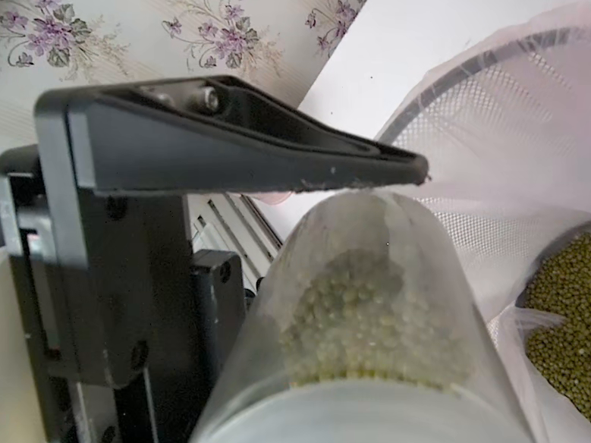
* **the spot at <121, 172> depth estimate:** 13.0 cm
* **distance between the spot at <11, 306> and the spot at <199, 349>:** 5.4 cm
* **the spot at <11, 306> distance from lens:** 13.4 cm
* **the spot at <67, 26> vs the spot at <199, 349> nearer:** the spot at <199, 349>
